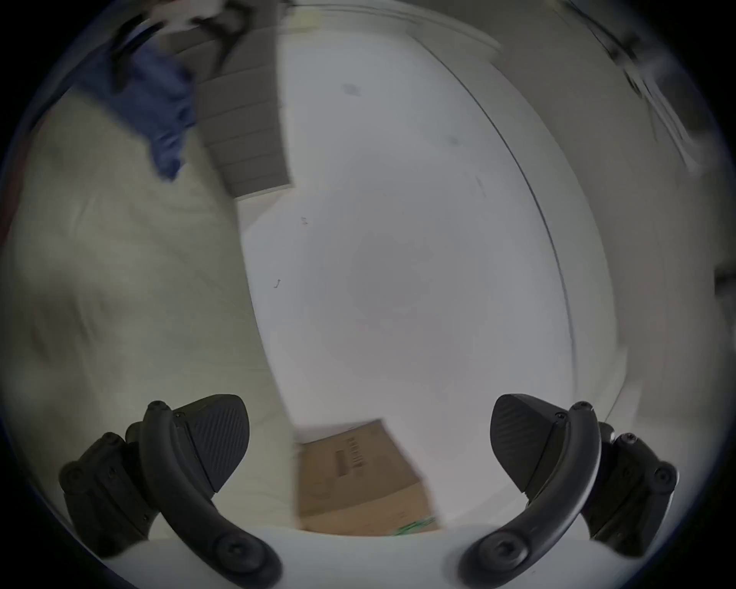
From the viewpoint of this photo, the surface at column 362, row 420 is 44.8 in away.
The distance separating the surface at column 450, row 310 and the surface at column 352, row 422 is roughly 36.3 in.
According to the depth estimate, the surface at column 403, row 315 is 49.7 in from the camera.
